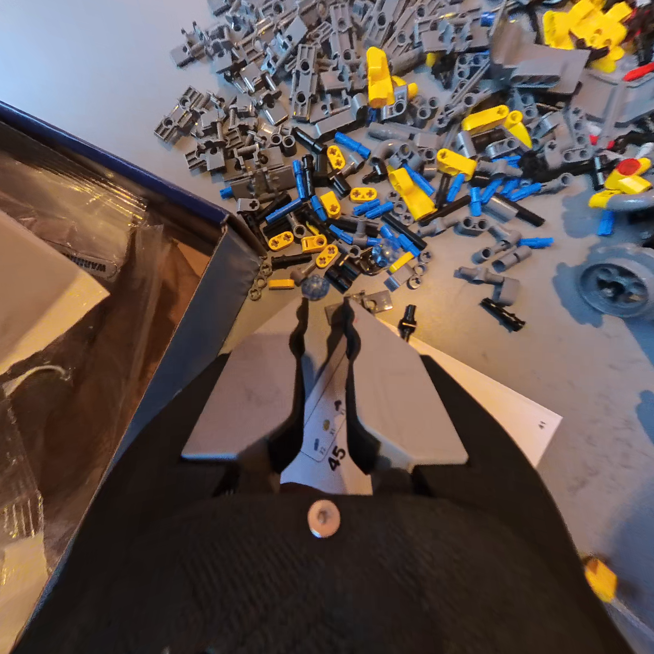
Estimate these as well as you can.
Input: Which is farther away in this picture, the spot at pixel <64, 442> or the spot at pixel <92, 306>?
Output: the spot at pixel <64, 442>
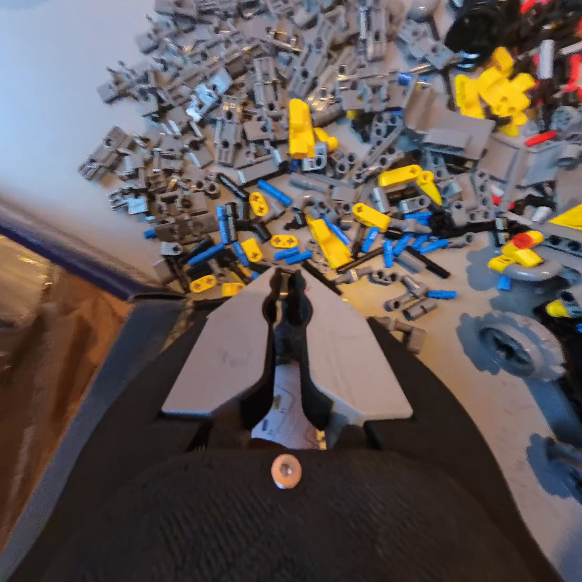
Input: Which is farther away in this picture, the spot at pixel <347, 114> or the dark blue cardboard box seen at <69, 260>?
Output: the spot at pixel <347, 114>
